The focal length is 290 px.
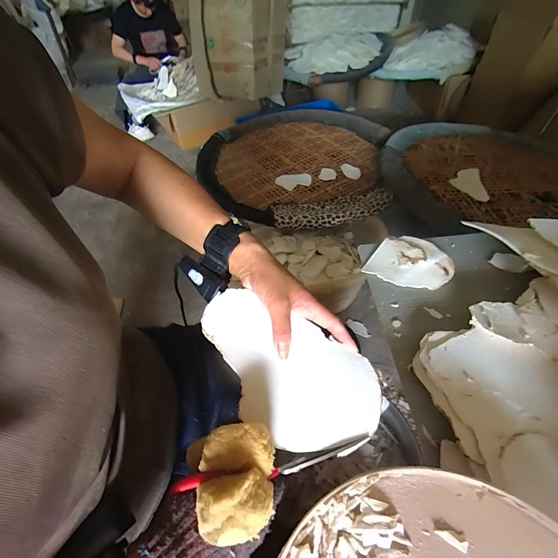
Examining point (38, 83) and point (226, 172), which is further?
point (226, 172)

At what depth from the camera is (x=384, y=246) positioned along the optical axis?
51.0cm

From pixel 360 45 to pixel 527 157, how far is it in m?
1.719

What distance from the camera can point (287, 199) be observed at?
3.549 feet

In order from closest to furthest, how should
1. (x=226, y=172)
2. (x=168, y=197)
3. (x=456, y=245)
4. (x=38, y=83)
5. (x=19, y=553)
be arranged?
(x=19, y=553) < (x=38, y=83) < (x=168, y=197) < (x=456, y=245) < (x=226, y=172)

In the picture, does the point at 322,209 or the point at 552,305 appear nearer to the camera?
the point at 552,305

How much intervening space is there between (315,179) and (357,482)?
1.063 meters

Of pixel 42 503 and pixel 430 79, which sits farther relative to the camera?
pixel 430 79

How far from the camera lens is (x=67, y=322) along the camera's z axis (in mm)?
179

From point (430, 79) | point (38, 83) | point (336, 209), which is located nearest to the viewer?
point (38, 83)

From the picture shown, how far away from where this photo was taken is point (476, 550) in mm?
251

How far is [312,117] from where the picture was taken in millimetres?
1566

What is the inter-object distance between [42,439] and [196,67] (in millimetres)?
2075

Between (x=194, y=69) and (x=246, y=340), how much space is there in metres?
2.020

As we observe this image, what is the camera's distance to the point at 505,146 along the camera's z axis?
1165 millimetres

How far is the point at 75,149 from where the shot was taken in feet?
0.774

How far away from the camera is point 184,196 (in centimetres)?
33.2

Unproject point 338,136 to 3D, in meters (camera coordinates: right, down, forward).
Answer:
(0.289, -0.686, 1.383)

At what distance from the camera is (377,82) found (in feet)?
7.230

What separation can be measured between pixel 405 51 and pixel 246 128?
1.324 meters

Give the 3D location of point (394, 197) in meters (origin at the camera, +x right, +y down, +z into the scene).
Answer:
(0.431, -0.304, 1.067)

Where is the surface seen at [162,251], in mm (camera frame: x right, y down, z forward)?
(-545, -127, 1343)

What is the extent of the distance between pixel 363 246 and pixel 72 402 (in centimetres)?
47.4
